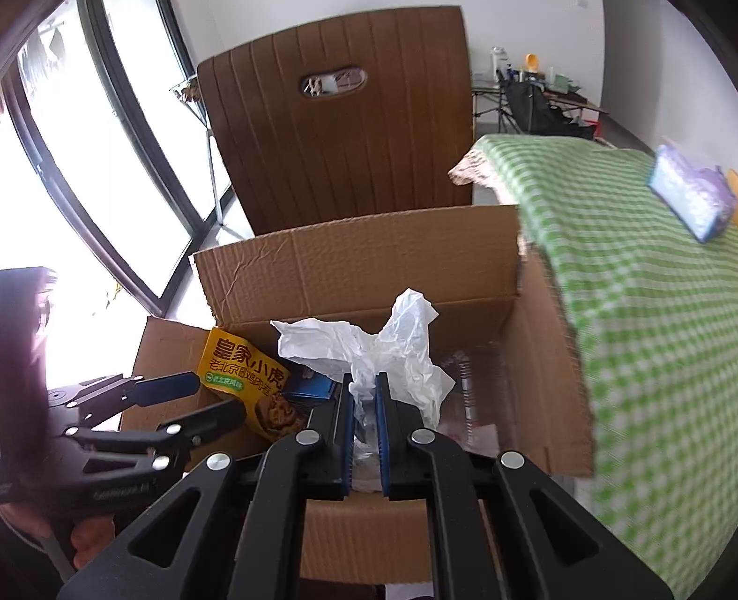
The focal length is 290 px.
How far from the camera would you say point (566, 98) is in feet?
3.72

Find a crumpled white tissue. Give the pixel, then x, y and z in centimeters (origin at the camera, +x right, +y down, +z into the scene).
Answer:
(368,353), at (0.0, 2.7, 14.1)

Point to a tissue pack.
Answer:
(691, 198)

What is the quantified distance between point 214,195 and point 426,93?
1.62 metres

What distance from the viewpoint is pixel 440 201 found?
1.352ft

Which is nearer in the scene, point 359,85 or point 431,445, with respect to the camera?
point 431,445

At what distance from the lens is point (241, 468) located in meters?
0.07

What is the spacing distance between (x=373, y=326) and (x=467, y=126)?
298 millimetres

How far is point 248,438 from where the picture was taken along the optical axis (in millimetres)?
285

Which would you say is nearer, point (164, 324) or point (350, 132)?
point (164, 324)

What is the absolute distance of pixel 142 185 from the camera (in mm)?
1090

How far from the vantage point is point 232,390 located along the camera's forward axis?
233mm

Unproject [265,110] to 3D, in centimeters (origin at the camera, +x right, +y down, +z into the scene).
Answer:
(-14.5, -27.0, 32.7)

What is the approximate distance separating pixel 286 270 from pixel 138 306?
1.44 m

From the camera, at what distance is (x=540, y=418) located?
0.546 feet

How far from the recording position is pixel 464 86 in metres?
0.29

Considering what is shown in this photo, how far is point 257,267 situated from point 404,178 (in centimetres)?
26.3

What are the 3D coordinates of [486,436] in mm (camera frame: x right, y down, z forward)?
(110, 127, 232)

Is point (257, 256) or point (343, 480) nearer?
point (343, 480)
